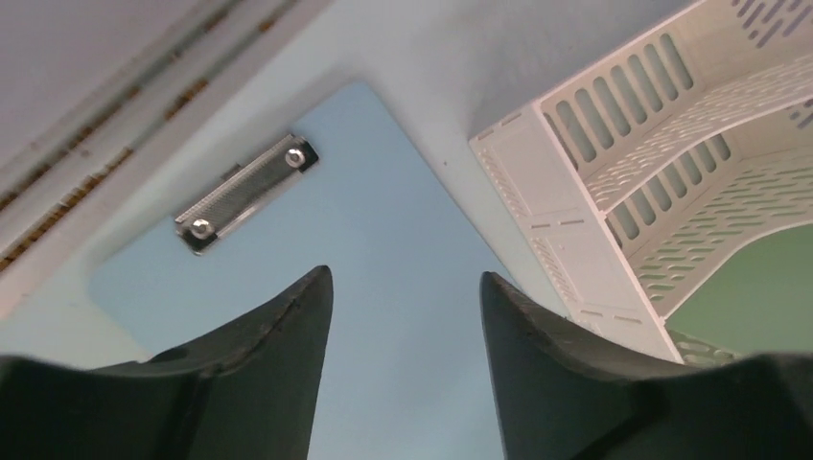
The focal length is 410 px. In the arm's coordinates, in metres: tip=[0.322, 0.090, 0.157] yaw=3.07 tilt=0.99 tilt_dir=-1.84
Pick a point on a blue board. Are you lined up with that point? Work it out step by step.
Blue board: pixel (368, 219)
Spot straight below the gripper: (347, 274)
Error right in the image ≈ 0.014 m
Error up in the image ≈ 0.038 m
Image right, in the arm's axes = (cos(yaw), sin(yaw)) = (cos(3.07), sin(3.07)) = (-0.997, 0.072)
Image up, in the arm's axes = (-sin(yaw), cos(yaw)) = (-0.072, -0.997)
Move = error right * image right + error up * image up = 0.014 * (-0.997, 0.072) + 0.038 * (-0.072, -0.997) = (-0.017, -0.037) m
Goal = tip + move = (0.322, 0.090) + (-0.017, -0.037) = (0.305, 0.053) m
Distance to move = sqrt((-0.017)^2 + (-0.037)^2) = 0.041 m
Lined up (within 0.02 m)? 0.041 >= 0.02, so no
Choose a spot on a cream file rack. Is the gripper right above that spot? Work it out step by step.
Cream file rack: pixel (647, 167)
Spot straight below the gripper: (347, 274)
Error right in the image ≈ 0.202 m
Error up in the image ≈ 0.074 m
Image right, in the arm's axes = (cos(yaw), sin(yaw)) = (cos(3.07), sin(3.07)) = (-0.997, 0.072)
Image up, in the arm's axes = (-sin(yaw), cos(yaw)) = (-0.072, -0.997)
Move = error right * image right + error up * image up = 0.202 * (-0.997, 0.072) + 0.074 * (-0.072, -0.997) = (-0.207, -0.059) m
Goal = tip + move = (0.322, 0.090) + (-0.207, -0.059) = (0.115, 0.031) m
Distance to move = sqrt((-0.207)^2 + (-0.059)^2) = 0.215 m
Lined up (within 0.02 m)? 0.215 >= 0.02, so no
